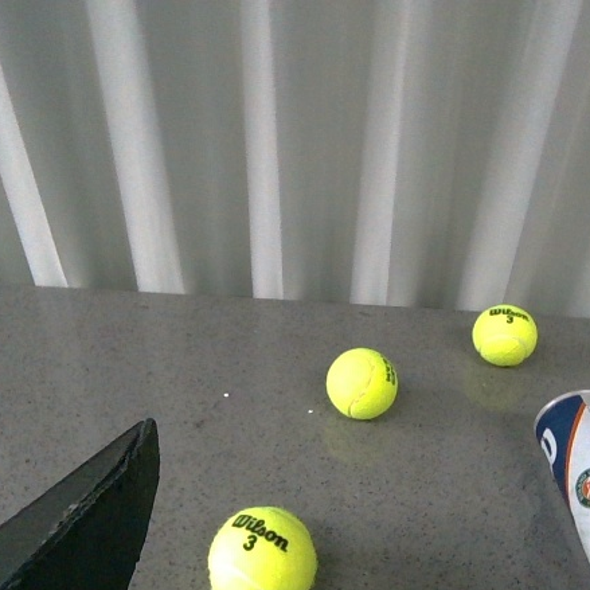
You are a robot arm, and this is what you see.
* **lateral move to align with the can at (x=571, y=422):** Right: 6.8 inches
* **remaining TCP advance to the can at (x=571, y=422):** 8.9 inches
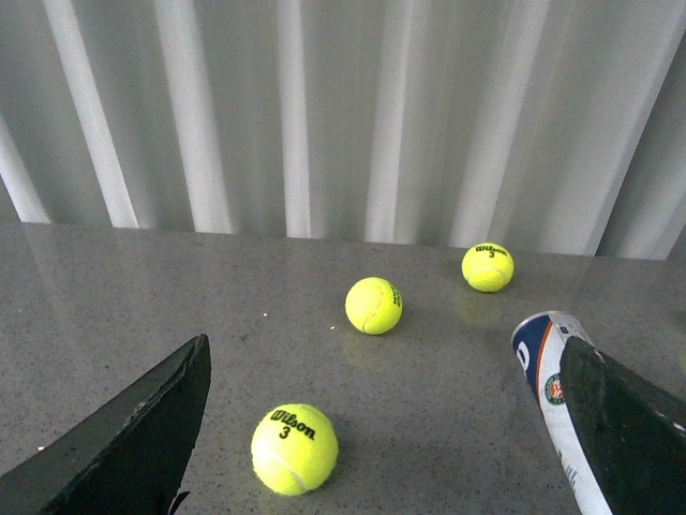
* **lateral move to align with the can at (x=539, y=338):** Right: 6.9 inches
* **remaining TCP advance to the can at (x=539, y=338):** 9.1 inches
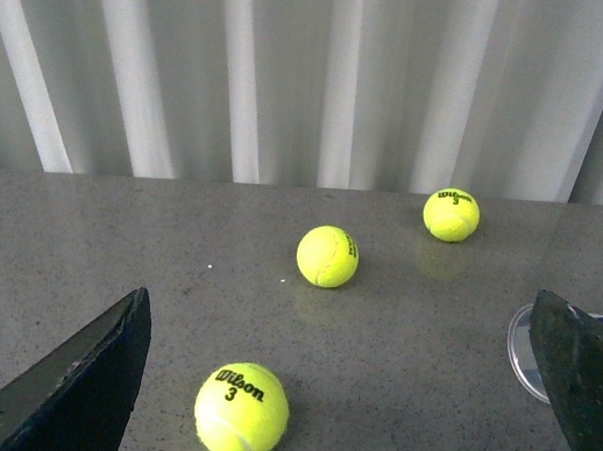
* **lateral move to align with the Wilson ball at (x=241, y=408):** Left: 1.8 inches
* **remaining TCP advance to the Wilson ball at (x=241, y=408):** 5.1 inches
